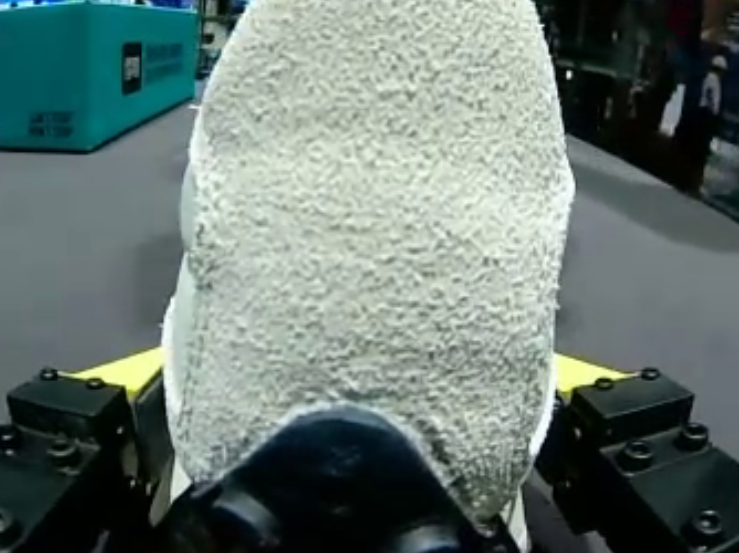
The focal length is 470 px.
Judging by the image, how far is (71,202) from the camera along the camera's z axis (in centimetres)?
26.6

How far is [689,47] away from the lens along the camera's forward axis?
2355mm

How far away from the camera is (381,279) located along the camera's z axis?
0.203ft

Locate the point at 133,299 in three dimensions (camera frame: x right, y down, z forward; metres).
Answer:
(-0.102, 0.014, 0.186)

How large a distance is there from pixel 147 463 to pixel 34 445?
27mm

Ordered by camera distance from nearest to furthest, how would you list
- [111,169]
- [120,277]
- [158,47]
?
1. [120,277]
2. [111,169]
3. [158,47]

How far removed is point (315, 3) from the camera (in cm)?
5.9

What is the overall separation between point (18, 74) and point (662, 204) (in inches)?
24.91

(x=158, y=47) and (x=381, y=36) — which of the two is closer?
(x=381, y=36)

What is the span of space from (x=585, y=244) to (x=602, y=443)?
0.25 meters

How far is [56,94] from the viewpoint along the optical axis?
33.1 cm

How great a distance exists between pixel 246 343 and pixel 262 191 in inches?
0.83

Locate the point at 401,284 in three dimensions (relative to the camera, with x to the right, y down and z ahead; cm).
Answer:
(0.4, 0.1, 6.2)

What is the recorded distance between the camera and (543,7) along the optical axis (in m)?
2.04

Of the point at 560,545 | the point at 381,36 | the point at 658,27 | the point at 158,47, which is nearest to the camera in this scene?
the point at 381,36

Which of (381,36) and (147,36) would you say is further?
(147,36)

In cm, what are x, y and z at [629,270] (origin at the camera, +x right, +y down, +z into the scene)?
(15.6, 0.3, 25.3)

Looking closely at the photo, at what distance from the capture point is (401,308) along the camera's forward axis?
62 mm

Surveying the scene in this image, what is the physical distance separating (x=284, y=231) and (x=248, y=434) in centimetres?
2.9

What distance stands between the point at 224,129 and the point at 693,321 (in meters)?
0.24

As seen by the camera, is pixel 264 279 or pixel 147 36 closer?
pixel 264 279

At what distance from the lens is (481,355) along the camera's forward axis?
0.210 feet

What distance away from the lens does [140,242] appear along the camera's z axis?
0.765 feet
